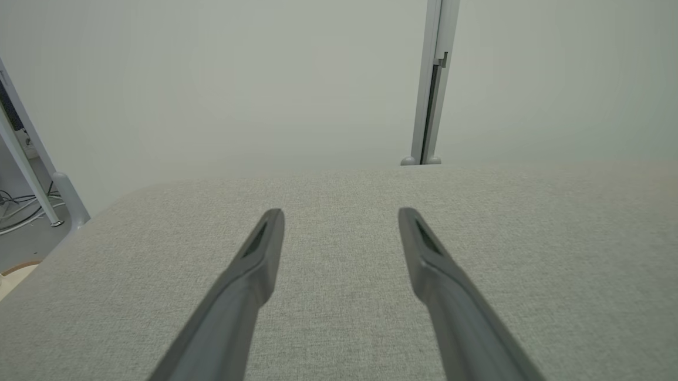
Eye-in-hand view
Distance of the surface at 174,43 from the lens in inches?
25.9 inches
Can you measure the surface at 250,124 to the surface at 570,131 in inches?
34.8 inches
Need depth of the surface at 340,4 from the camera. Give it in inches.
24.7 inches
